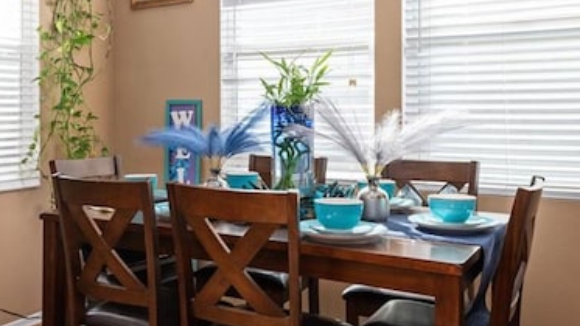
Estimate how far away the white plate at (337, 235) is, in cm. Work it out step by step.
Opposite edges: (299, 229), (387, 232)
True size ≈ 25.0 cm
Size in pixels = √((387 - 299)² + (232 - 229)²) = 88 px
Focal length ≈ 640 px
Depth = focal length × true size / size in pixels = 640 × 25.0 / 88 = 181.8 cm
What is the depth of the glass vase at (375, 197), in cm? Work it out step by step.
Opposite edges: (369, 177), (379, 222)
True size ≈ 15.4 cm
Size in pixels = √((379 - 369)² + (222 - 177)²) = 46 px
Depth = focal length × true size / size in pixels = 640 × 15.4 / 46 = 214.3 cm
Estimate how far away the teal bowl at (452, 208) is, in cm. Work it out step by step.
Opposite edges: (428, 207), (476, 207)
True size ≈ 14.9 cm
Size in pixels = 476 - 428 = 48 px
Depth = focal length × true size / size in pixels = 640 × 14.9 / 48 = 198.7 cm
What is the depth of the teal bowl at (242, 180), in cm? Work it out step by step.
Opposite edges: (224, 180), (261, 180)
True size ≈ 13.4 cm
Size in pixels = 261 - 224 = 37 px
Depth = focal length × true size / size in pixels = 640 × 13.4 / 37 = 231.8 cm
